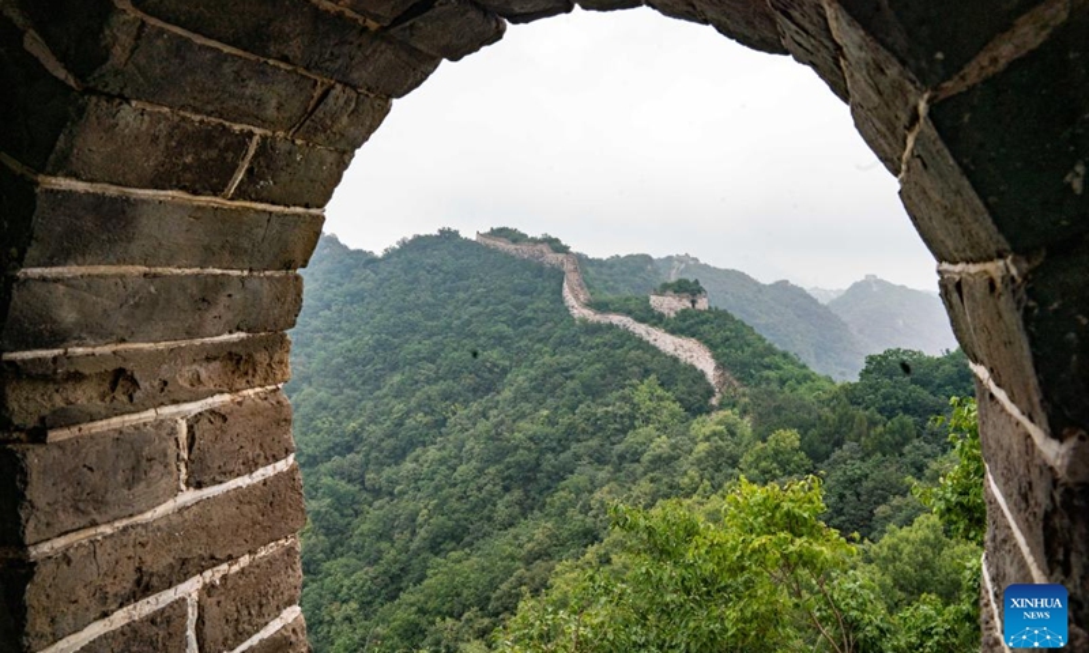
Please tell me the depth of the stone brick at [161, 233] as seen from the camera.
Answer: Estimated at 93.1 centimetres.
